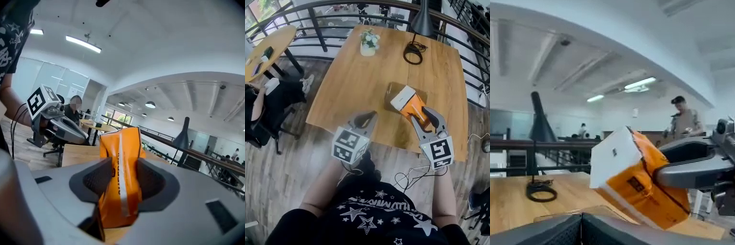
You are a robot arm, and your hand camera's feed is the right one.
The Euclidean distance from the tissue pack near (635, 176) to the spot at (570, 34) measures 1.68 m.
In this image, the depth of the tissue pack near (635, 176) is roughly 0.17 m.
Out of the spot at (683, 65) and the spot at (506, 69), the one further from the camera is the spot at (506, 69).
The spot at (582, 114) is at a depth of 6.45 m.
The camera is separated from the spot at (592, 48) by 3.92 m.
